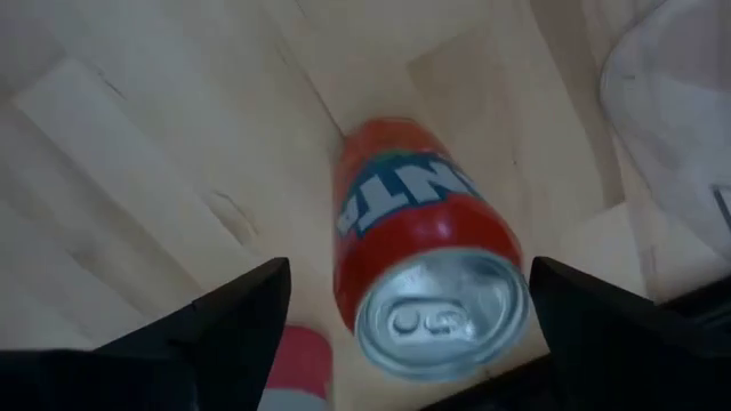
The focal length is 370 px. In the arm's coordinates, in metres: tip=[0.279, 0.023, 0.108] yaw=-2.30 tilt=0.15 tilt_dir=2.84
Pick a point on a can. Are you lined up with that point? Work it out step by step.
Can: at (430, 289)
Spot straight below the gripper: (405, 271)
Offset right in the image ≈ 0.006 m
Offset up in the image ≈ -0.004 m
Image right, in the arm's axes = (cos(yaw), sin(yaw)) = (cos(-2.30), sin(-2.30)) = (-0.666, -0.746)
Image up, in the arm's axes = (-sin(yaw), cos(yaw)) = (0.746, -0.666)
Move = offset right × image right + offset up × image up = 0.006 × (-0.666, -0.746) + (-0.004) × (0.746, -0.666) = (-0.007, -0.002) m
Goal = tip + move = (0.279, 0.023) + (-0.007, -0.002) = (0.272, 0.021) m
Distance to move = √((-0.007)² + (-0.002)²) = 0.007 m
Lined up (within 0.02 m)? 0.007 < 0.02, so yes
